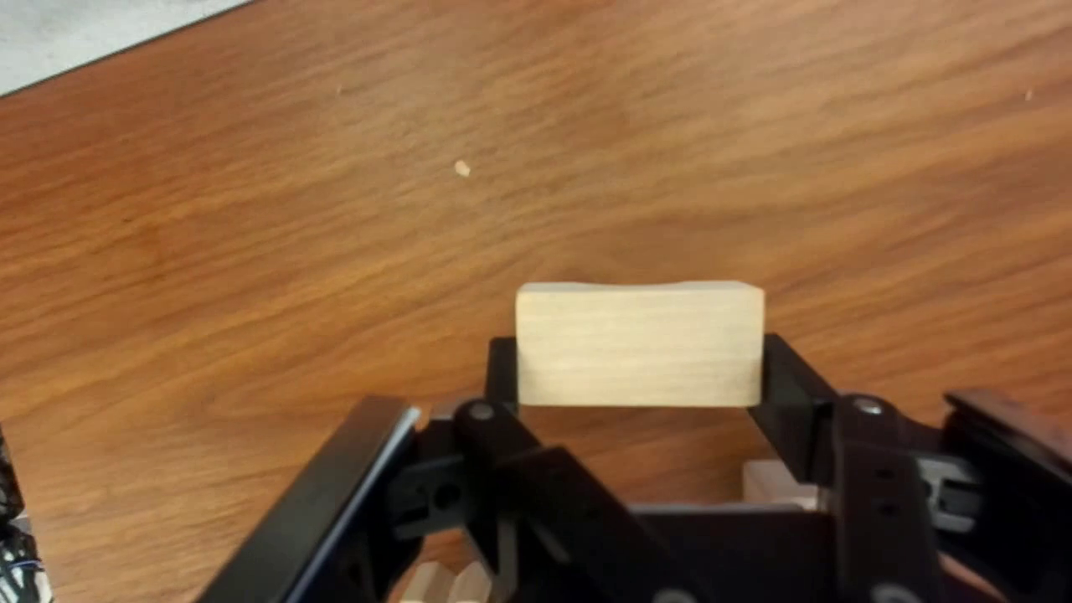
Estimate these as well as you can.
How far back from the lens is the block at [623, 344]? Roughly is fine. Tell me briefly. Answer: Roughly 6 in from the viewpoint.
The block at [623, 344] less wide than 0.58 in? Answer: No
